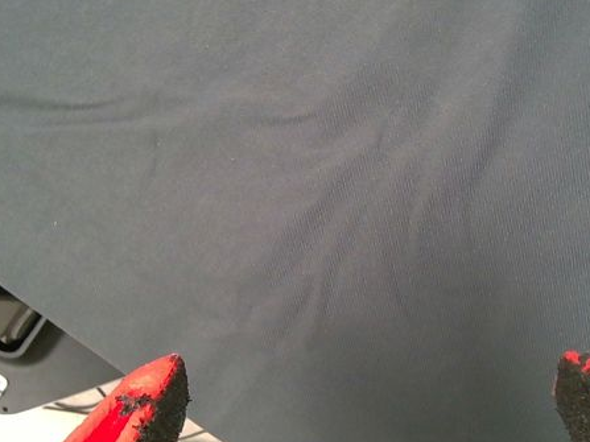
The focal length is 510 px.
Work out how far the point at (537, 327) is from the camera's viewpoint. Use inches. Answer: 7.9 in
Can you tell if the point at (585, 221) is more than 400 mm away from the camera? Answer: no
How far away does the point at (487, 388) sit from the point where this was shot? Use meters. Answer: 0.209 m
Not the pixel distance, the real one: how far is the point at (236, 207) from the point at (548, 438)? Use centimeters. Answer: 16.8 cm
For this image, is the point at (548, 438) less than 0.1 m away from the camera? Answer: no
